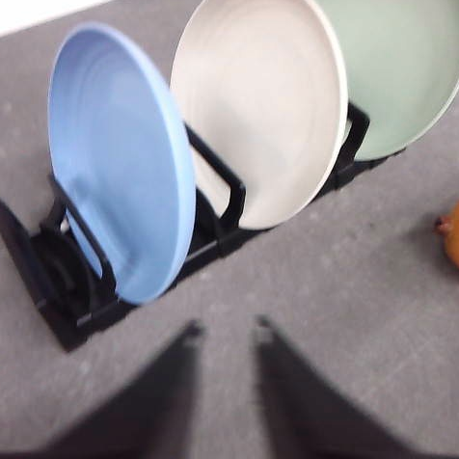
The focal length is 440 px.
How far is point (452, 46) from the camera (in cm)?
38.2
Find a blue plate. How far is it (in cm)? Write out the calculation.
Position in the image: (118, 140)
Endpoints: (67, 36), (177, 273)
Apparent span = √((177 - 67)² + (273 - 36)²) = 261 px
Physical span ≈ 19.2 cm
Distance from the camera = focal length · physical span / apparent span = 440 · 19.2 / 261 = 32.4 cm
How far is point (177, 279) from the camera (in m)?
0.392
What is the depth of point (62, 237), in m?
0.388
